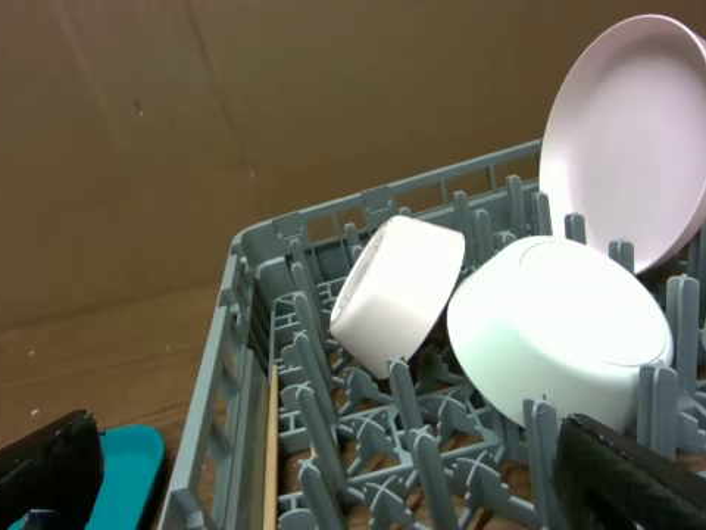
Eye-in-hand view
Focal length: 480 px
real distance the spot at <125, 209> to the spot at <68, 405> - 10.3 inches
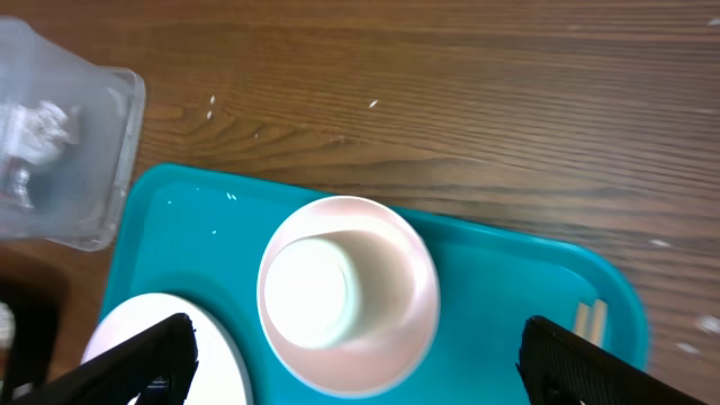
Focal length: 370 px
real distance the spot at <300, 197> to the spot at <93, 199> - 9.7 inches
